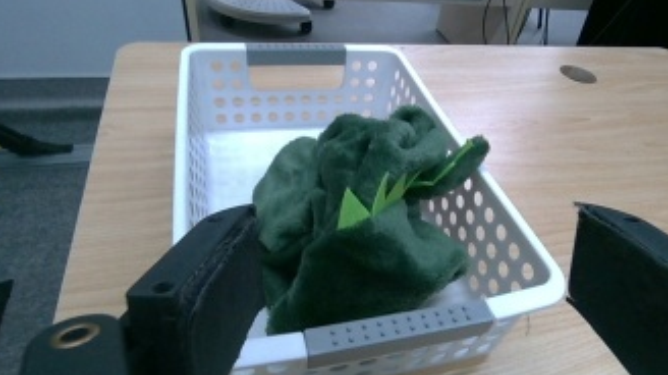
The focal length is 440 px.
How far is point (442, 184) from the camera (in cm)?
24.7
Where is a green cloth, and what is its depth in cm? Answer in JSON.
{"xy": [359, 272], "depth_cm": 18.7}
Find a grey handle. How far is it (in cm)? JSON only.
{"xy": [357, 341], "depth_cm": 17.0}
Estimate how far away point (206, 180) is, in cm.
31.8
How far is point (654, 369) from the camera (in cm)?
7.5
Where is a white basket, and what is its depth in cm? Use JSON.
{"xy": [239, 121], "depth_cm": 36.9}
